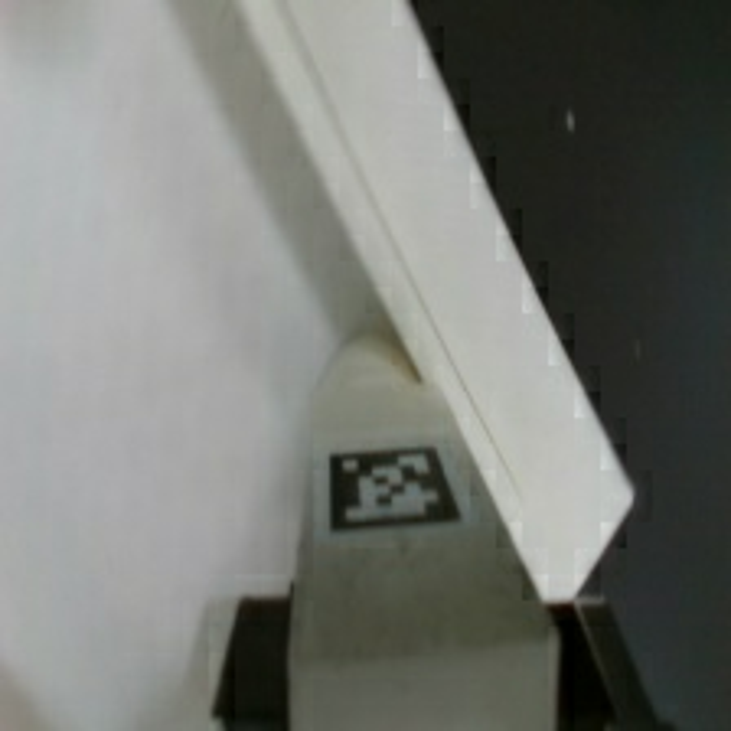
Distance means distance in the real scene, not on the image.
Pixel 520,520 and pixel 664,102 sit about eighty millimetres from each other.
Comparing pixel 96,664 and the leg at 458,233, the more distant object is pixel 96,664.
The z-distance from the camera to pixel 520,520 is one hundred twenty-five millimetres.
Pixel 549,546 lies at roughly one hundred twenty-six millimetres from the camera.
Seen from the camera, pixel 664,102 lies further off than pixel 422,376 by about twenty-four millimetres.
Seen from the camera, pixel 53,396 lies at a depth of one hundred forty-one millimetres.
